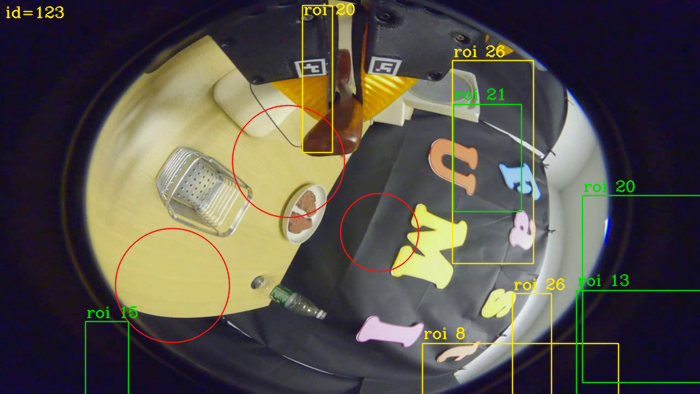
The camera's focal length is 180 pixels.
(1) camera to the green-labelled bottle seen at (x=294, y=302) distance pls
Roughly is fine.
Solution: Around 35 centimeters
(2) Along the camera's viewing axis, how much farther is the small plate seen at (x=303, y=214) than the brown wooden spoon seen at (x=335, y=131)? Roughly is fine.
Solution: Around 44 centimeters
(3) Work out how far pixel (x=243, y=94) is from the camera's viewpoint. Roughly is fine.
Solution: Around 19 centimeters
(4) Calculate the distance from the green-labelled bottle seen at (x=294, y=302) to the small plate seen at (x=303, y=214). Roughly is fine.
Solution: Around 30 centimeters
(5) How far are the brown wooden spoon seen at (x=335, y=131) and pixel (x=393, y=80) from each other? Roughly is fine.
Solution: Around 5 centimeters
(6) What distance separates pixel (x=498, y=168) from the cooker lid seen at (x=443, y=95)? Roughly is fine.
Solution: Around 74 centimeters
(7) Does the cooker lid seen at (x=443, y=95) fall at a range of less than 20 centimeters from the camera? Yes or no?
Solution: No
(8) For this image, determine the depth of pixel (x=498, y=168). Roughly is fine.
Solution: Around 73 centimeters
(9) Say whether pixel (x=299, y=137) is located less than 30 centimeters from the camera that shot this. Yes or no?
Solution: No
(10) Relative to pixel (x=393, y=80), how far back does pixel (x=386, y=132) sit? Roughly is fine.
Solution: Around 79 centimeters
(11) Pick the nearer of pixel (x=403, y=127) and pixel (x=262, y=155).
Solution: Pixel (x=262, y=155)
